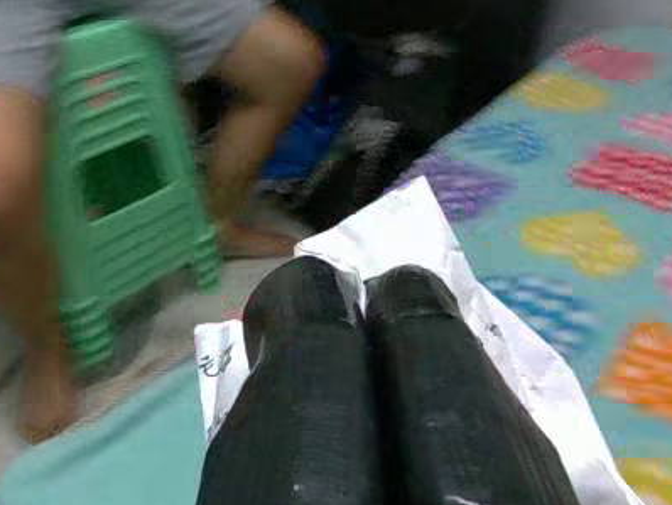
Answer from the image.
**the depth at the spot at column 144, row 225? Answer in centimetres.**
I'd estimate 110.5 centimetres.

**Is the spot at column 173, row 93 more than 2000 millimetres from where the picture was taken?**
Nope

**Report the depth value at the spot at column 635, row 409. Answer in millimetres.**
560 millimetres, roughly.

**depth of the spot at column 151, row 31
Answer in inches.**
The depth is 39.5 inches.

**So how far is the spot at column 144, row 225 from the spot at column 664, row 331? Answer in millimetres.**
~773 millimetres

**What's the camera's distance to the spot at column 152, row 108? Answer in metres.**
1.051 metres, roughly.

